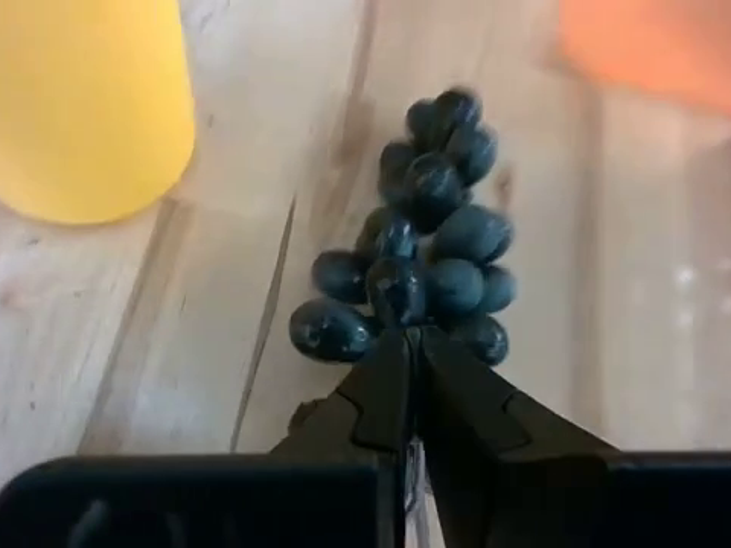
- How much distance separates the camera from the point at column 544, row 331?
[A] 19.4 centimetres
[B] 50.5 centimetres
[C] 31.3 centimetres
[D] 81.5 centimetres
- A
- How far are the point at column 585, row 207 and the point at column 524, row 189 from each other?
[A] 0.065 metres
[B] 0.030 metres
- B
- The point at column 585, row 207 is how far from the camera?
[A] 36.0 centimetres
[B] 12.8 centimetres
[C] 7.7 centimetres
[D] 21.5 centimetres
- D
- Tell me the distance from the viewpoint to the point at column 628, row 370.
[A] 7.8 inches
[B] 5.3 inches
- A
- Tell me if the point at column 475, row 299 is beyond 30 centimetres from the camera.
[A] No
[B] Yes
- A
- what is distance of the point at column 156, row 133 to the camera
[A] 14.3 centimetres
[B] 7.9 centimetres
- A
